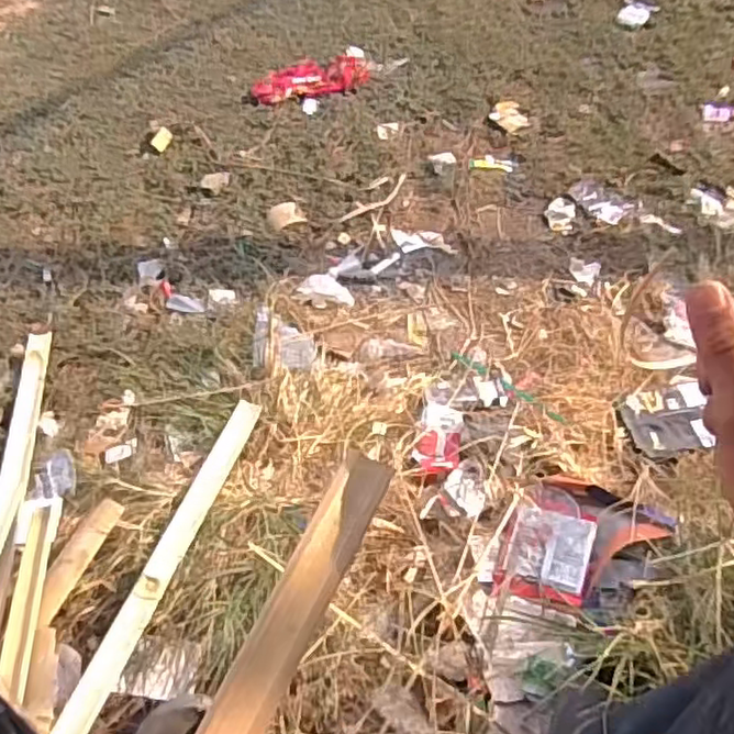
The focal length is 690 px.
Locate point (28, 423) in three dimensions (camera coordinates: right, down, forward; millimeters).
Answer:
(-497, 84, 1006)

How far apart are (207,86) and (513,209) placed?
29.80 inches

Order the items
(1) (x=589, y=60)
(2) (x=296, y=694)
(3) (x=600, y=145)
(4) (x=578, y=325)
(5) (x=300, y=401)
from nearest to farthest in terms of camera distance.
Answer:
(2) (x=296, y=694) → (5) (x=300, y=401) → (4) (x=578, y=325) → (3) (x=600, y=145) → (1) (x=589, y=60)

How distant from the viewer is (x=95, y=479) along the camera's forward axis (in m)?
0.937

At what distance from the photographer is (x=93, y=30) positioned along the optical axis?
1.717 meters

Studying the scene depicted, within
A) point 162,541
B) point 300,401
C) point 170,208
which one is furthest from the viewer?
point 170,208

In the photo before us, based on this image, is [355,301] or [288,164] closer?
[355,301]

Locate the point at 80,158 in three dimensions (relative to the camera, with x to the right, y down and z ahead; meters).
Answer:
(-0.585, -0.424, 1.413)

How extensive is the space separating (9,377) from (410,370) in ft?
2.087

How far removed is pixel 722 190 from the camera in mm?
1423

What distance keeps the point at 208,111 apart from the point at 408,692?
1241 mm

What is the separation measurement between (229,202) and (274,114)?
280 millimetres

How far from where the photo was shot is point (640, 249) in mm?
1322

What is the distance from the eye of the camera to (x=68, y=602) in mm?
849

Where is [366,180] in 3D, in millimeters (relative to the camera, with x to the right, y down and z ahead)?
(-1, -371, 1394)

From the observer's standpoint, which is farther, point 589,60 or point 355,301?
point 589,60

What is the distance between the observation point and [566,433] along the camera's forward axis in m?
1.042

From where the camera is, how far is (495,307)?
4.014ft

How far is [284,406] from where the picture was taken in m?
1.039

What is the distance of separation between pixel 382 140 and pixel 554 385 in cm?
67.0

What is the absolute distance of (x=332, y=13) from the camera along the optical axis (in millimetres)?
1775

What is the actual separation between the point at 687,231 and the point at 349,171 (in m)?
0.660

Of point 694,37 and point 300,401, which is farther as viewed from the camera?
point 694,37
